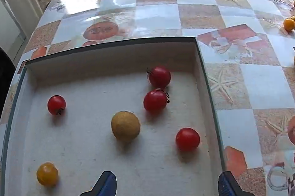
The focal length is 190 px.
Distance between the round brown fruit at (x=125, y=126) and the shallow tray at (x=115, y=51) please Roughly 0.094 m in a straight line.
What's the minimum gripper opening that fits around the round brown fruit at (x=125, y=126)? About 0.026 m, judging by the image.
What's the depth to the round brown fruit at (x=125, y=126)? It's roughly 0.161 m from the lens.
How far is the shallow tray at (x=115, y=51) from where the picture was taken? 0.199 m or so.
